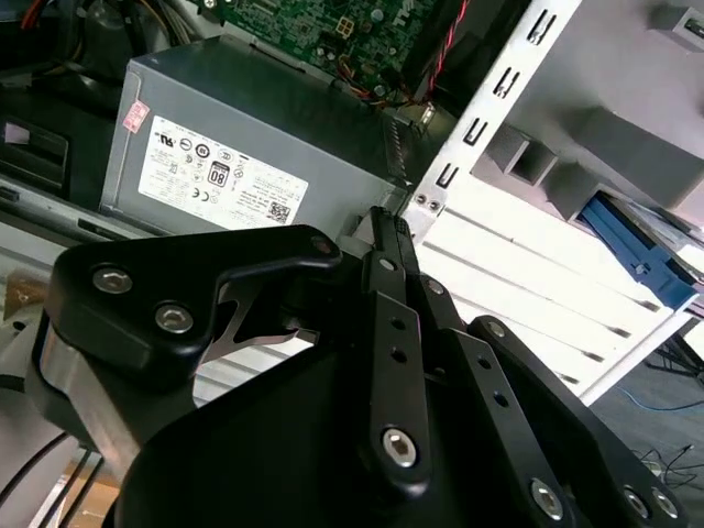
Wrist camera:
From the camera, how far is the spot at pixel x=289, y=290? 10.9 cm.
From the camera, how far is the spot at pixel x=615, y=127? 30.7 cm.
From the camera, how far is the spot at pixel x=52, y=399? 8.3 cm.
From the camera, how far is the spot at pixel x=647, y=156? 26.4 cm.
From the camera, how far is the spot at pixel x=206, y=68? 22.4 cm.
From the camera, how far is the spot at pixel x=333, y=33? 30.1 cm.
